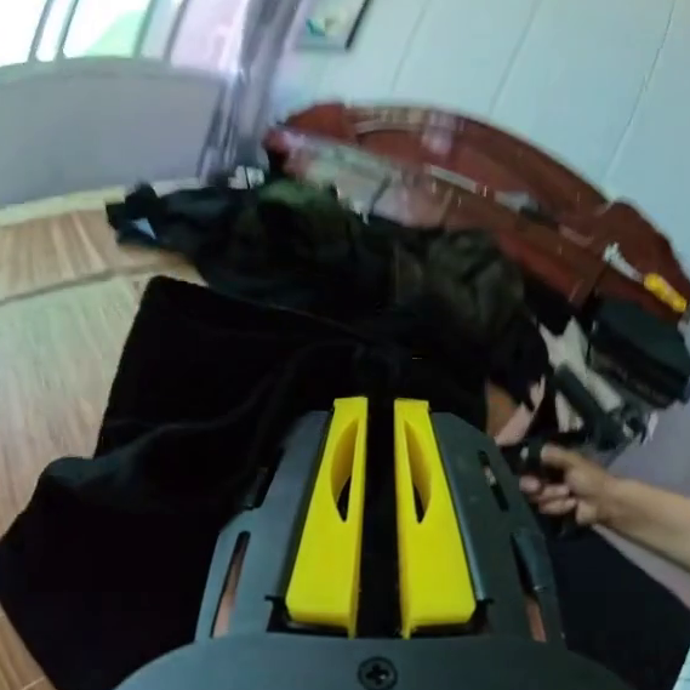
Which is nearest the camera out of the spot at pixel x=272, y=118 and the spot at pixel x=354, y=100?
The spot at pixel x=354, y=100, by the look of it.
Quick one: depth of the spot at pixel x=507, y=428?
It's about 0.64 m away.
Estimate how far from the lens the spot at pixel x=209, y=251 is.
About 0.91 m.
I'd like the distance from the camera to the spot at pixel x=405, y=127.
Around 1.75 m.
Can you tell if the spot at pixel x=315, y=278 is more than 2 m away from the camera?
No.
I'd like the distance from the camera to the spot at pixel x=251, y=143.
I'd say 2.60 m.
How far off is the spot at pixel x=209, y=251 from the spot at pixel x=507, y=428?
It's about 0.87 m.
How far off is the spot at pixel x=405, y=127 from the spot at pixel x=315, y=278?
About 1.48 m apart.
